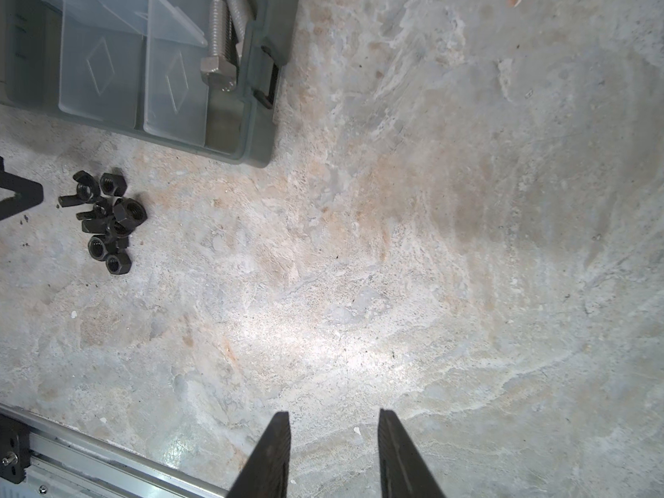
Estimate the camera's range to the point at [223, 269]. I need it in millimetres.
243 millimetres
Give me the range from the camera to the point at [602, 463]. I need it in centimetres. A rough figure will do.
18 centimetres
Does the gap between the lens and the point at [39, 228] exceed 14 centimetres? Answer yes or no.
yes
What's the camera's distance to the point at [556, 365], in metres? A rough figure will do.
0.19 metres
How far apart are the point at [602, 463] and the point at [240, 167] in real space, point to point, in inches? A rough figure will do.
13 inches
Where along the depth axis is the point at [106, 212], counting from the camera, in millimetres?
262 millimetres
